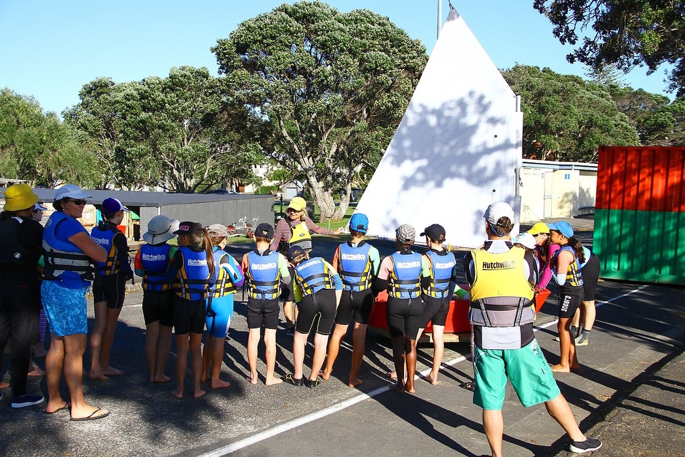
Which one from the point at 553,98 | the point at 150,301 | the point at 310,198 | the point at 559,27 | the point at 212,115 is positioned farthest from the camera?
the point at 310,198

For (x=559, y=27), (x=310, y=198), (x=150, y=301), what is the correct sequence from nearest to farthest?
(x=150, y=301)
(x=559, y=27)
(x=310, y=198)

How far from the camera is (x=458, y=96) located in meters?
8.45

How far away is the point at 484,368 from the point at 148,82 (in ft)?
118

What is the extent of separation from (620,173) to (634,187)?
0.41 m

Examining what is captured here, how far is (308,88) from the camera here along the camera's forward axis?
2866cm

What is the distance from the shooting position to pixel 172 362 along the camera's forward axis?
251 inches

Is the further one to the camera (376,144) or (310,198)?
(310,198)

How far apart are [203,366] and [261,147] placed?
27.0 m

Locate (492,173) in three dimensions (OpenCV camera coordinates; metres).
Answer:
(2.16, -0.80, 8.28)

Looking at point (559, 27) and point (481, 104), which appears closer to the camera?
point (481, 104)

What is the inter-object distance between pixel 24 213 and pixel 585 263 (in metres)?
5.38

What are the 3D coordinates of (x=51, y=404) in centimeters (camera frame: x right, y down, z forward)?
(-240, 145, 472)

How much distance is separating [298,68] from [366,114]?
465 centimetres

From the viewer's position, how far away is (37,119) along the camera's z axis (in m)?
32.0

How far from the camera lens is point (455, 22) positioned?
844cm

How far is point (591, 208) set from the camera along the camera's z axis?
3619 cm

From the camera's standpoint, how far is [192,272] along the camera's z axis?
16.6 feet

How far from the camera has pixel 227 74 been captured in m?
28.2

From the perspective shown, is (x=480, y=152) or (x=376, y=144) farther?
(x=376, y=144)

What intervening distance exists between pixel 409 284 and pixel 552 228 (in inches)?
72.4

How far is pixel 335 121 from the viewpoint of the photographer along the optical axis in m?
29.2

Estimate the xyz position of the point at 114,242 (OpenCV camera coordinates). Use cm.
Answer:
(-221, 13, 554)
